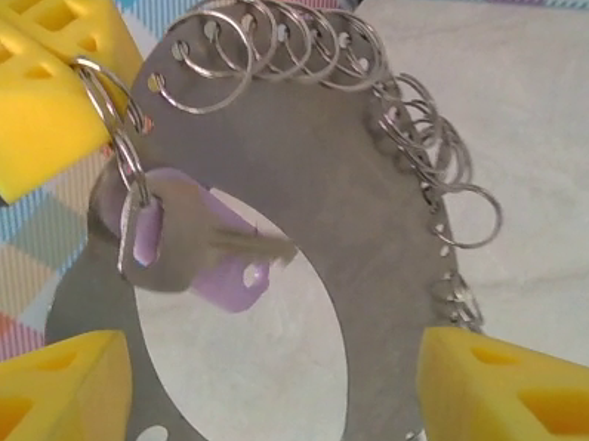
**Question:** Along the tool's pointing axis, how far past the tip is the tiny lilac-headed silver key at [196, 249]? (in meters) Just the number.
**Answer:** 0.040

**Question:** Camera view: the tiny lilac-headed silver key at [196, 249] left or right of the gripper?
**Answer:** left

